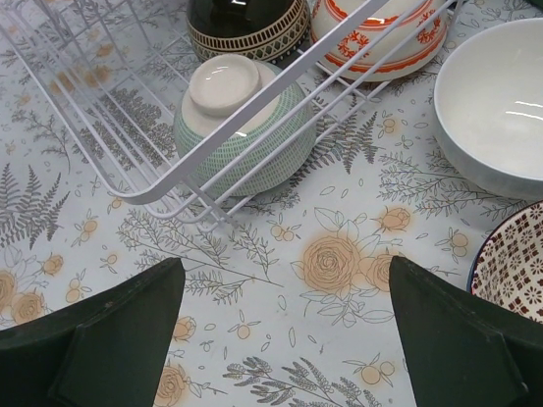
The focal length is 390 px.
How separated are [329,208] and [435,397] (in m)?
0.20

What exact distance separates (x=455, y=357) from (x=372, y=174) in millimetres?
216

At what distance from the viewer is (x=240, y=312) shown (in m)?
0.27

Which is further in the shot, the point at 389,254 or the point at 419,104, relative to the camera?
the point at 419,104

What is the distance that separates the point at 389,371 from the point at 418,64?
225mm

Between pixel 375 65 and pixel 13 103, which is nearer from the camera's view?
pixel 375 65

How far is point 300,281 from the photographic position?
27.0 cm

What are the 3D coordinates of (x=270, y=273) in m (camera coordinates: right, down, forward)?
(0.000, 0.051, 0.279)

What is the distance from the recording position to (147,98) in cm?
39.4

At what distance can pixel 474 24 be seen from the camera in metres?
0.33

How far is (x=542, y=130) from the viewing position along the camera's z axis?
0.27 m

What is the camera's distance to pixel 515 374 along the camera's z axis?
2.48 inches

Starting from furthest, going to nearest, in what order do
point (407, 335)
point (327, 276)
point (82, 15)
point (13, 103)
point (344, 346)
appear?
point (82, 15) → point (13, 103) → point (327, 276) → point (344, 346) → point (407, 335)

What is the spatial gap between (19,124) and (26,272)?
0.18 metres

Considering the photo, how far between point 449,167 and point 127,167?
276 mm

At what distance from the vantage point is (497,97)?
28.0cm

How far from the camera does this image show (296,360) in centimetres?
24.8

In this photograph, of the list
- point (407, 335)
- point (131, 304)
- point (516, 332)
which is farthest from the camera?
point (407, 335)

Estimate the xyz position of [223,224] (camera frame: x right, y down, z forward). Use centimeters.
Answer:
(-3.8, 1.7, 30.7)

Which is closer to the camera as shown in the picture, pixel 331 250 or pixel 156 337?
pixel 156 337

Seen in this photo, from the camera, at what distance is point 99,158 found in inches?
14.79

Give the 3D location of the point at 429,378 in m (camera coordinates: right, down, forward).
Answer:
(0.044, 0.049, 0.103)

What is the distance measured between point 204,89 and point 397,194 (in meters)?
0.15
